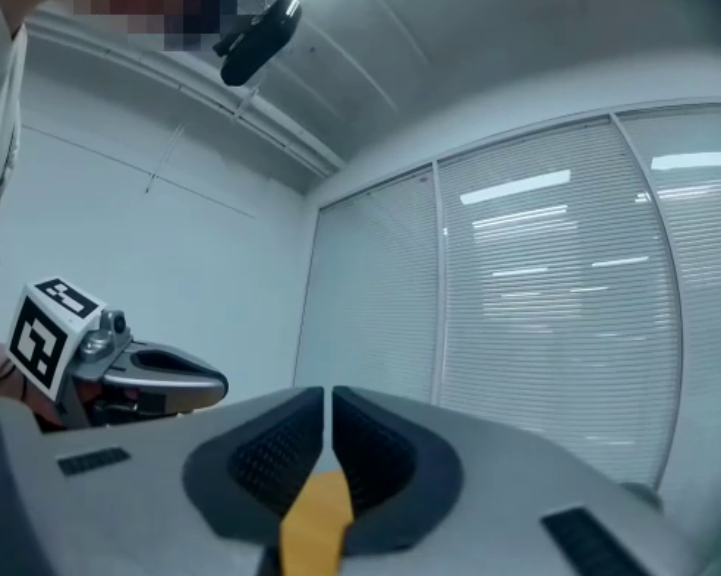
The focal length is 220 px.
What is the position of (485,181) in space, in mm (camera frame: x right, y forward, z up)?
(683, 1064, 558)

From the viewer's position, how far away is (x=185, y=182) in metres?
1.218

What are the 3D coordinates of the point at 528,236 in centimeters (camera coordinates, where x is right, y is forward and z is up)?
(76.6, 89.5, 22.2)

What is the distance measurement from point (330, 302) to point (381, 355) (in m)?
0.551

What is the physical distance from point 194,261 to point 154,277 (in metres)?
0.293

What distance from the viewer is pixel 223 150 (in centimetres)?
144.6

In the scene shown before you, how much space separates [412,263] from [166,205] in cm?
167.6

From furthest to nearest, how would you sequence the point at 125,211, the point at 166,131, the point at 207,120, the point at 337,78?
the point at 337,78, the point at 207,120, the point at 166,131, the point at 125,211

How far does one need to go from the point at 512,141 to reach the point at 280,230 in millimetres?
1799

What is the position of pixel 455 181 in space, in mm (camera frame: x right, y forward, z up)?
(557, 1181, 605)

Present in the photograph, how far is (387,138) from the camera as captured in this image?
156.6 centimetres

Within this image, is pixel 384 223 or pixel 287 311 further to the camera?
pixel 287 311

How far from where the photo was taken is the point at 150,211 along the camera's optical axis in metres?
1.032

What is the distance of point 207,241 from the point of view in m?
1.349

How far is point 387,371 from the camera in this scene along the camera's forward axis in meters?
1.185

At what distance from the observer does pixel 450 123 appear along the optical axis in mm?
1242

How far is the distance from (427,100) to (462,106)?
332 millimetres

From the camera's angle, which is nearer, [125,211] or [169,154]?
[125,211]

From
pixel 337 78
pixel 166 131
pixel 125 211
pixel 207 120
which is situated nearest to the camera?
pixel 125 211

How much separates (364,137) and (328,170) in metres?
0.439

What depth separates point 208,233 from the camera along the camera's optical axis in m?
1.357

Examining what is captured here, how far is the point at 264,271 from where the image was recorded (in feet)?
5.540
